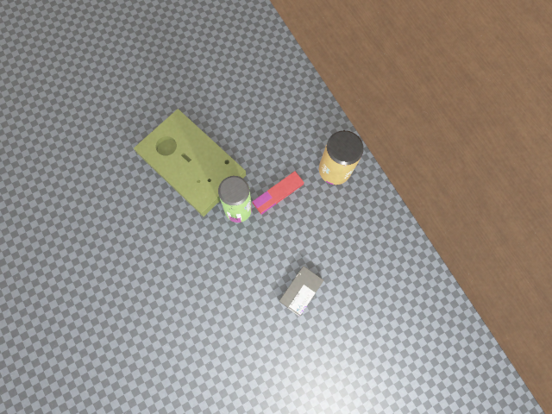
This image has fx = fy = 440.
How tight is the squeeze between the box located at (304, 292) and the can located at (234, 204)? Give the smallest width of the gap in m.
0.14
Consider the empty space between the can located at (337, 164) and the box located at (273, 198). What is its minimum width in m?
0.04
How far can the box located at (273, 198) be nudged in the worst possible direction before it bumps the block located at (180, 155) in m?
0.05
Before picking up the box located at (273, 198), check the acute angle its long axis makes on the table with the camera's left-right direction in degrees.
37
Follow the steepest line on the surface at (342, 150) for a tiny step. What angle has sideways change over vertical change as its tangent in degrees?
90
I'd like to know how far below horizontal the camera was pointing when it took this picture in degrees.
75
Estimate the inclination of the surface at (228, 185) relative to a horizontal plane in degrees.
1
